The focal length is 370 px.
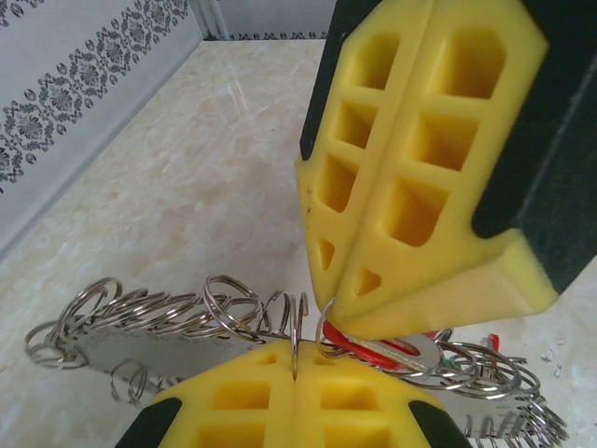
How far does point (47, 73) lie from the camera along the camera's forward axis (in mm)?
487

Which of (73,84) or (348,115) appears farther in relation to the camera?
(73,84)

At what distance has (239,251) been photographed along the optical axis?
368 mm

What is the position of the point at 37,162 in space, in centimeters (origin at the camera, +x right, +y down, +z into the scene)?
(-34.6, -8.7, 49.4)

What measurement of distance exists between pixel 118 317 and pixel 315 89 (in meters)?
0.081

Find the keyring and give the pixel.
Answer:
(159,313)

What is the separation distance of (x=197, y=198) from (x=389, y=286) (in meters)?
0.391

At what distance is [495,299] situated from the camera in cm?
6.1

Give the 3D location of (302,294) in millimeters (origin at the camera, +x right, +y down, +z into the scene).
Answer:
(9, 56, 304)

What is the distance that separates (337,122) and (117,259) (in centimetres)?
38.4

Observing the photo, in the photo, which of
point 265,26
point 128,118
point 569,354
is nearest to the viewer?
point 569,354

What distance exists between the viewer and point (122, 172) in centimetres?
49.3

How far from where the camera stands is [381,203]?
0.210 ft

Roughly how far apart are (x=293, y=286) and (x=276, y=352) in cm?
24.8

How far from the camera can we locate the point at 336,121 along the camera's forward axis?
7.5 cm

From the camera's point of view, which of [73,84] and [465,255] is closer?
[465,255]

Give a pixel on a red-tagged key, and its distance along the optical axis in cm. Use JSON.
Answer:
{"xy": [378, 351], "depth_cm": 9.6}

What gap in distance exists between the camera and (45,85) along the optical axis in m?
0.487

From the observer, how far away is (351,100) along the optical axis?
7.2 cm
